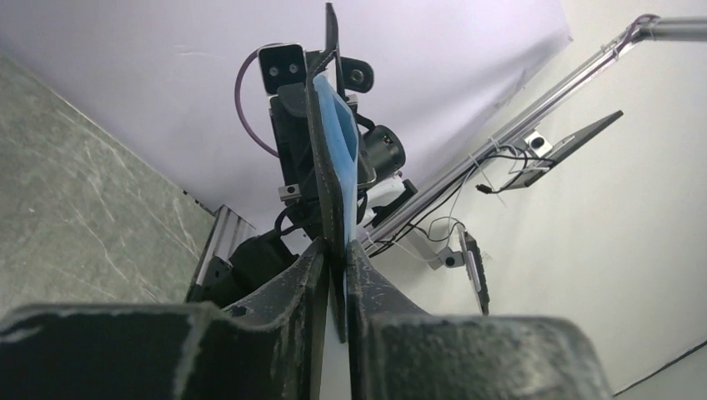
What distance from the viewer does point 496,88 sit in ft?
2.567

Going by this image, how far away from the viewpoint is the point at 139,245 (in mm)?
519

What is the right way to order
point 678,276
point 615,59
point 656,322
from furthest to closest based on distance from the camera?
point 656,322, point 678,276, point 615,59

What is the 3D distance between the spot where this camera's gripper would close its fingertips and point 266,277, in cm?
37.2

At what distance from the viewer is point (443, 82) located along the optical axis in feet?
2.476

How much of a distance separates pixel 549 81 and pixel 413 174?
39.7cm

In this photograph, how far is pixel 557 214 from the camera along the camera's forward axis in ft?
3.730

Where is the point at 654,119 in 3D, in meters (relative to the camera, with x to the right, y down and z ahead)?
(0.839, -0.230, 0.987)

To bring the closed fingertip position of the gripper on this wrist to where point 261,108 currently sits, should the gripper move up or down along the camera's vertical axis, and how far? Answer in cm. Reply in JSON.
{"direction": "up", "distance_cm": 20.3}

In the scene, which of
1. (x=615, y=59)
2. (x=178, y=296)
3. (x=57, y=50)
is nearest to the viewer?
(x=178, y=296)

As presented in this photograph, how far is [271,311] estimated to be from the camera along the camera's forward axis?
3.01 inches

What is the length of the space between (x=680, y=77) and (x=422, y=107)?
73.7 centimetres

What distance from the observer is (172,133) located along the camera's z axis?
0.715m

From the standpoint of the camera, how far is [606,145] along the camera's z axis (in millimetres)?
1022

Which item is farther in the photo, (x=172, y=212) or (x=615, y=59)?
(x=615, y=59)

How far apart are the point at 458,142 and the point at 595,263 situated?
32.70 inches

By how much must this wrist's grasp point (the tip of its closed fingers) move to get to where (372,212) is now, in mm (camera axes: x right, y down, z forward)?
(41, 2, 500)

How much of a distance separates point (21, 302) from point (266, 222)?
0.512m

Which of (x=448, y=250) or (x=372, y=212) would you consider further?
(x=448, y=250)

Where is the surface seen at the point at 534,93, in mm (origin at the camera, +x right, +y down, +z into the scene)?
(436, -260, 855)

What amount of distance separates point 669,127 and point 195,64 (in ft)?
4.060

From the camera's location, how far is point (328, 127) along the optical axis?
0.133 metres

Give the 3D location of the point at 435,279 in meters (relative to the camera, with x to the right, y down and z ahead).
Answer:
(0.266, 0.248, 1.154)

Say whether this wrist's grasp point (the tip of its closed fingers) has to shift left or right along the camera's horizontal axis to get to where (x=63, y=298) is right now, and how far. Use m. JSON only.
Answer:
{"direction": "left", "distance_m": 0.301}

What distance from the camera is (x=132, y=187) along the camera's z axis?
1.937 feet

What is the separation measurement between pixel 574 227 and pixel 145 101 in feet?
4.114

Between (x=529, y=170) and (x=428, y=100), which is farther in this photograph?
(x=428, y=100)
